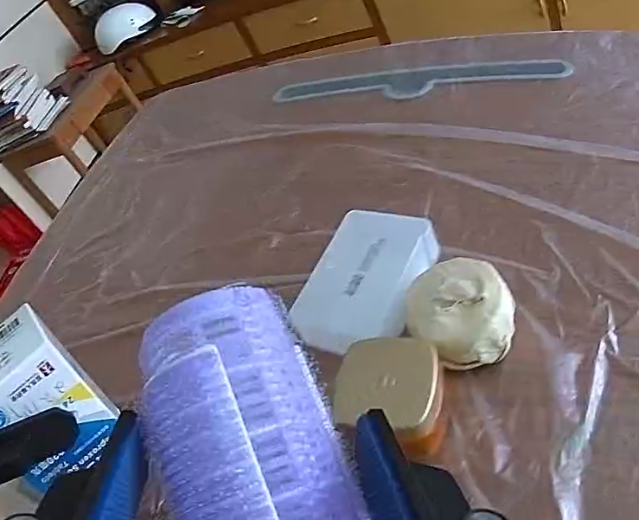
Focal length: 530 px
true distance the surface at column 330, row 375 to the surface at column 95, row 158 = 92 inches
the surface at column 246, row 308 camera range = 4 inches
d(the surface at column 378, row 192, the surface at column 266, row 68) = 11 inches
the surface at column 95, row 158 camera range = 90 inches
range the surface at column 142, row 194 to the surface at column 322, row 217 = 8 inches
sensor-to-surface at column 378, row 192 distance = 14 inches
